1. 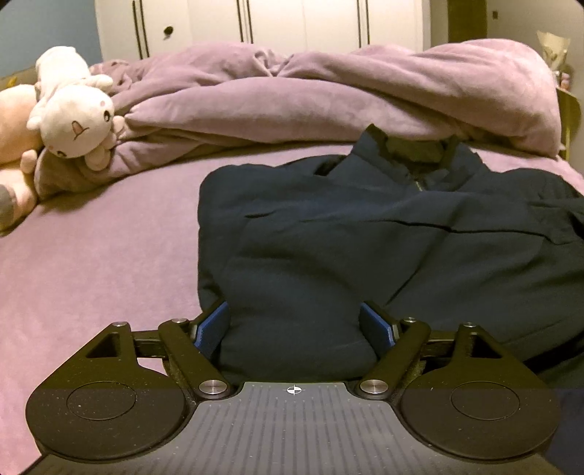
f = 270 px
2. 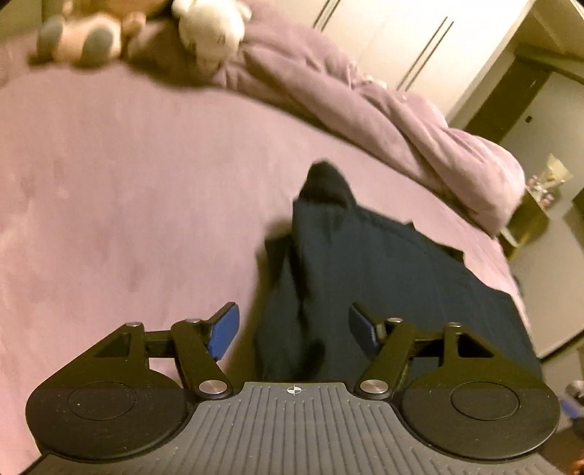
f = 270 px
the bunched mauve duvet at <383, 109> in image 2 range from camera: 64.9 centimetres
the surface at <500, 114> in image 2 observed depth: 232.9 centimetres
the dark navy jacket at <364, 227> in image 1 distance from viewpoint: 17.5 centimetres
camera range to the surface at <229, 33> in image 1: 141.5 centimetres
